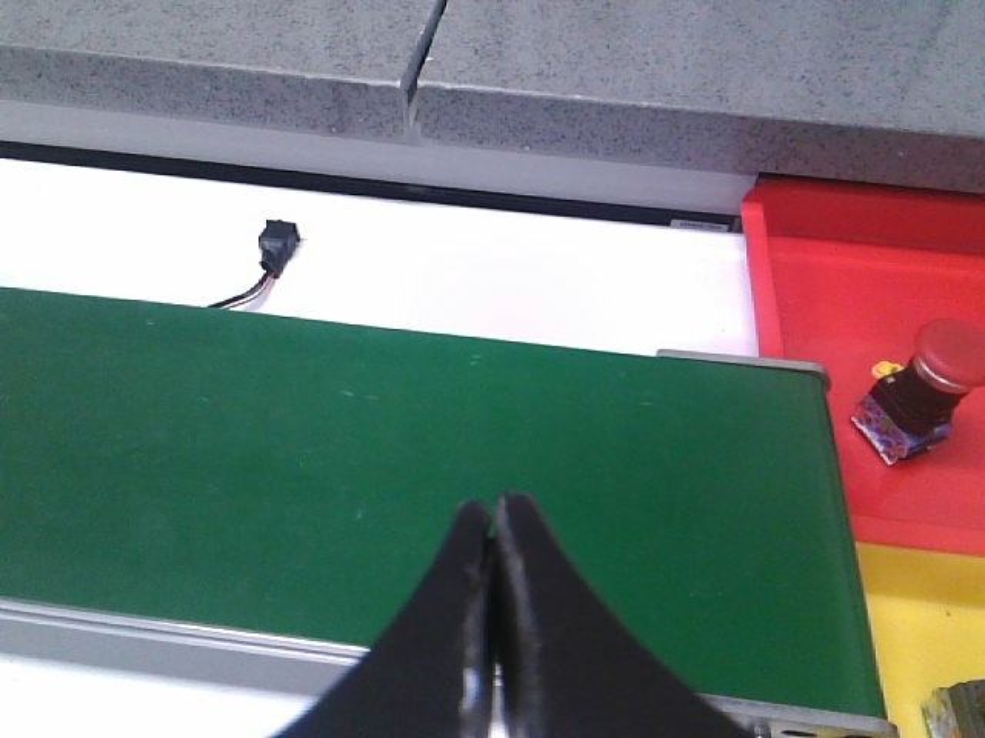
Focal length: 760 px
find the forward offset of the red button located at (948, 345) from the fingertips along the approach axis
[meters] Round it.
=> 0.23
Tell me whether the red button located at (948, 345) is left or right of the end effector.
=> right
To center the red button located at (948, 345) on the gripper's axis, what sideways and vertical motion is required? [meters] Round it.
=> right by 0.21, down by 0.05
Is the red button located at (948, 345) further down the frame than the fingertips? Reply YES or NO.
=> NO
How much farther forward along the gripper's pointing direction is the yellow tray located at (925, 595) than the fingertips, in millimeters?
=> 192
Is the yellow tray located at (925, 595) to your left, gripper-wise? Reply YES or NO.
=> NO
